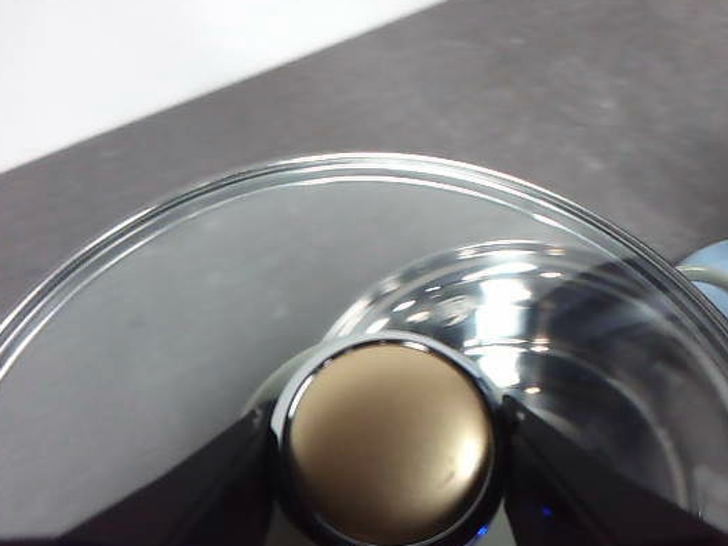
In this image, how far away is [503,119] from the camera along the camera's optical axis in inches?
26.11

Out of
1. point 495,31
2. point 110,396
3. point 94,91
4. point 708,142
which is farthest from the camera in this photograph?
point 495,31

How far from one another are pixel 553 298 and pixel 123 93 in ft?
2.13

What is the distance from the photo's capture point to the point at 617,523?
79 mm

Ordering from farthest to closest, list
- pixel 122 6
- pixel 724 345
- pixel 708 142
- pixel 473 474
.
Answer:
pixel 122 6
pixel 708 142
pixel 724 345
pixel 473 474

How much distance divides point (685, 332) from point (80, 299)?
173 mm

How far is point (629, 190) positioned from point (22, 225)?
61.1cm

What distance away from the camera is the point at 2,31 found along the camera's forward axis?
2.037 ft

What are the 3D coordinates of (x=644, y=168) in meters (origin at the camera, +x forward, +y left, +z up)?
(0.589, -0.266, 0.099)

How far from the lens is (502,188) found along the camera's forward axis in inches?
7.87

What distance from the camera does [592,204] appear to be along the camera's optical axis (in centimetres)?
57.2

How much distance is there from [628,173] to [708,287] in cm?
23.6

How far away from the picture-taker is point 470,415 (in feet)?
0.36

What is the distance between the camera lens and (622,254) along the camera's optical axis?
18.7cm

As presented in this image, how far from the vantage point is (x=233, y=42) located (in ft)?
2.39

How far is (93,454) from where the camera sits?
0.49 metres

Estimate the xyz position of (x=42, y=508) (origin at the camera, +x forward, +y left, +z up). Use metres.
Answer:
(0.491, 0.248, -0.182)

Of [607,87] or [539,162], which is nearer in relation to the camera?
[539,162]

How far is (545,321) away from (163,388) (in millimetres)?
348

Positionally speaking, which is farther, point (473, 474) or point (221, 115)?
point (221, 115)

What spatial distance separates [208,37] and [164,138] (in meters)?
0.12

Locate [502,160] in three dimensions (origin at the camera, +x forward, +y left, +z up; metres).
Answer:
(0.625, -0.139, 0.112)

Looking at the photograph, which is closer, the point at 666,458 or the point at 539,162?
the point at 666,458
